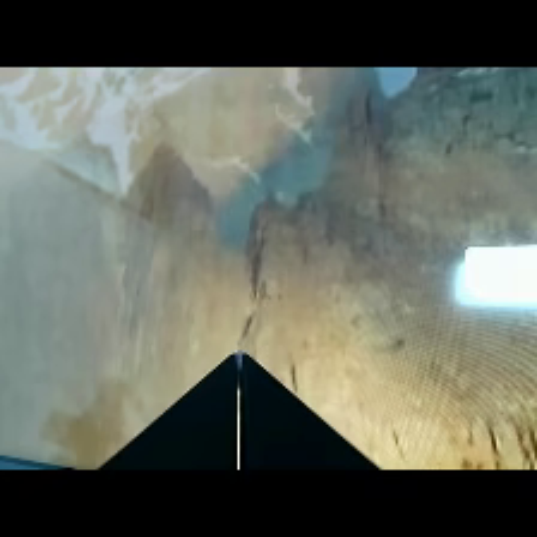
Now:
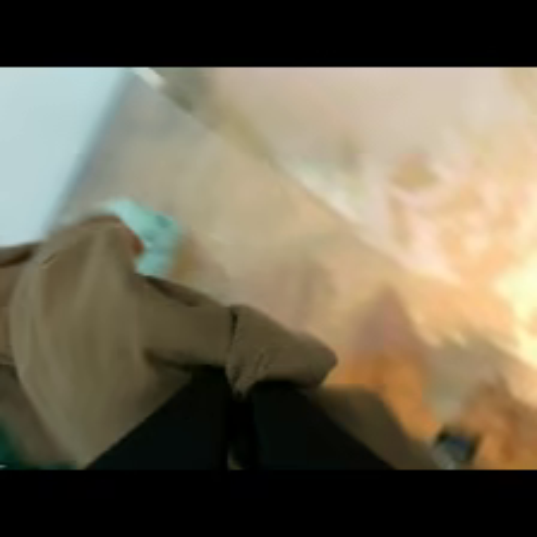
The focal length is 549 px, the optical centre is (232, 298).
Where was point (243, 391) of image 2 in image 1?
moved
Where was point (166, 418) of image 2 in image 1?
on the gripper
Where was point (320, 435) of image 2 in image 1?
on the gripper
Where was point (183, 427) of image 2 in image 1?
on the gripper
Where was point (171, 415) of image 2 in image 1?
on the gripper
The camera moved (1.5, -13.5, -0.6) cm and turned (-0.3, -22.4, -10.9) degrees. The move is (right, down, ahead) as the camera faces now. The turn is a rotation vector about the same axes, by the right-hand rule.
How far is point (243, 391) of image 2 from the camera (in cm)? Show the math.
Match in image 1: it moved, so can't triangulate
Depth by eye ≈ 17.1 cm
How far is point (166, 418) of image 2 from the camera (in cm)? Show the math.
Match in image 1: it moves with the camera, so can't triangulate
Depth by eye ≈ 14.3 cm
